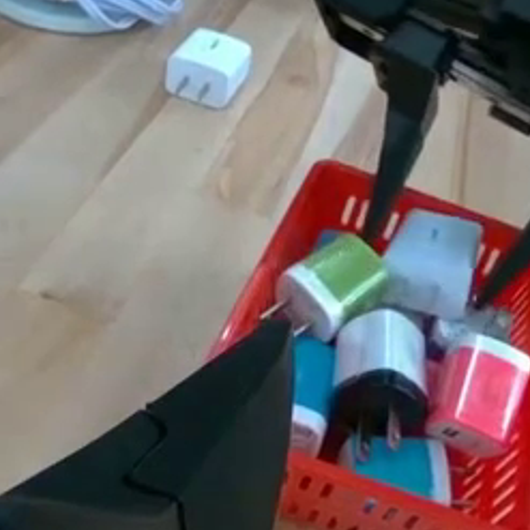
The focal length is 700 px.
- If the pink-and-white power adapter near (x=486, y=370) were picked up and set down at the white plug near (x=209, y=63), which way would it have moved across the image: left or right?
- left
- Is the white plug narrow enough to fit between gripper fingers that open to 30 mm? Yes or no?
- no
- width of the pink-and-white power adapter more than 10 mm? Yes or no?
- yes
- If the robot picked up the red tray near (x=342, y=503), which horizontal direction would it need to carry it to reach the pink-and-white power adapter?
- right
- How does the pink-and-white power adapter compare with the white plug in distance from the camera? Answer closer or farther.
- closer
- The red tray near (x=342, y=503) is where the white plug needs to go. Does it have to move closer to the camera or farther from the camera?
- closer
